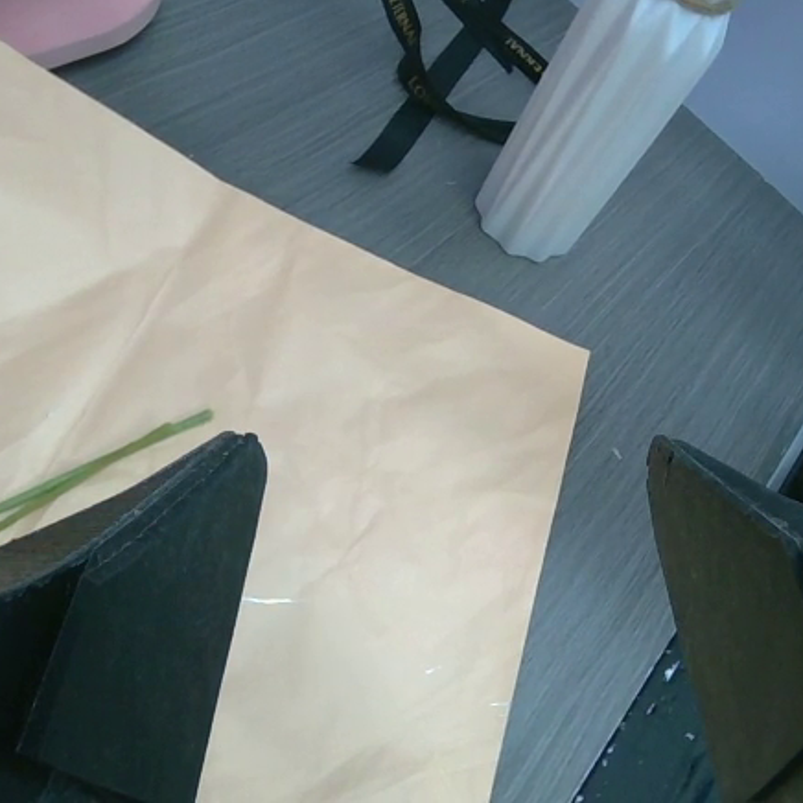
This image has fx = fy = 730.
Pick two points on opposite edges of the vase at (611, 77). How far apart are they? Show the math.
Physical size ≈ 7.5 cm
Opposite edges: (561, 45), (671, 116)
Size in the image = √((671 - 561)² + (116 - 45)²) = 131 px
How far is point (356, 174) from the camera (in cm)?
51.4
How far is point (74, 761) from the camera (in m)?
0.077
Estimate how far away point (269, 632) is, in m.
0.362
